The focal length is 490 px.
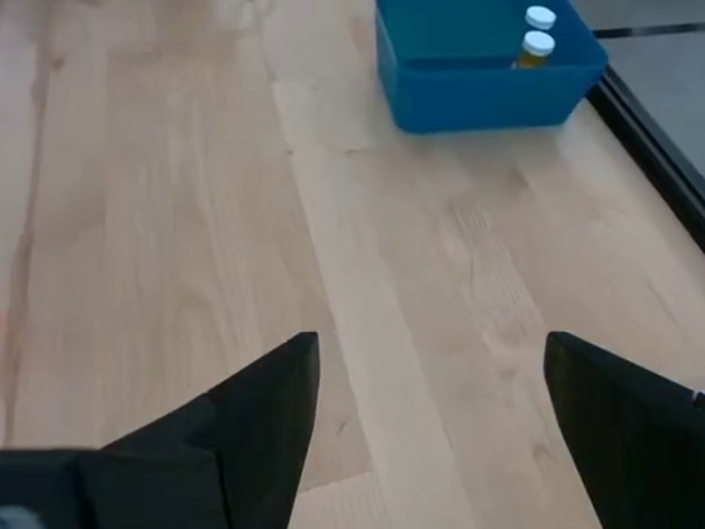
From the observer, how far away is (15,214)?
35.6 cm

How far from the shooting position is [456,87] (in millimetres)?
380

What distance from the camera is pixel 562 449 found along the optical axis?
27.7 cm

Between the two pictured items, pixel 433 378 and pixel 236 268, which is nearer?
pixel 433 378

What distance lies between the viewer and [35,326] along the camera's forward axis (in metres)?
0.31

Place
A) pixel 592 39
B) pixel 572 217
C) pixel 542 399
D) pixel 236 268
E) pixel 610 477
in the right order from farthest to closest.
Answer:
1. pixel 592 39
2. pixel 572 217
3. pixel 236 268
4. pixel 542 399
5. pixel 610 477

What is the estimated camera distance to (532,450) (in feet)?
0.91

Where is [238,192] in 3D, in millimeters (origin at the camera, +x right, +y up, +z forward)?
(-87, 55, 376)

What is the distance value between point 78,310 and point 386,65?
30.3 centimetres

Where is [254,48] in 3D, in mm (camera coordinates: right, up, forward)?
(-95, 211, 479)

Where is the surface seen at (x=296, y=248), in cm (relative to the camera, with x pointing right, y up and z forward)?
(-3.9, 1.1, 35.0)

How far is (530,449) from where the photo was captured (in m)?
0.28

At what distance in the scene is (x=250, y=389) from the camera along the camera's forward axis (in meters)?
0.08

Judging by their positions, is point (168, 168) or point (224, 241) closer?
point (224, 241)

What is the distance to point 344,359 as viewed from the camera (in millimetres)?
305

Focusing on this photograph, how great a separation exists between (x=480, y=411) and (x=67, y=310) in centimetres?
26.6

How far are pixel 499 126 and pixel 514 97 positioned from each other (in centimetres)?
3.2

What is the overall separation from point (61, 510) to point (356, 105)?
0.43 meters

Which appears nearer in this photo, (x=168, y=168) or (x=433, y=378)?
(x=433, y=378)

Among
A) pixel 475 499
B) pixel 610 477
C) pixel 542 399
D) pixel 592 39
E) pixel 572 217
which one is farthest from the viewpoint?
pixel 592 39

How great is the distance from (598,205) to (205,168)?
1.048 feet

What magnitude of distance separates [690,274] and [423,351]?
0.22 metres

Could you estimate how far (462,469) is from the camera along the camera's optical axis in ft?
0.89
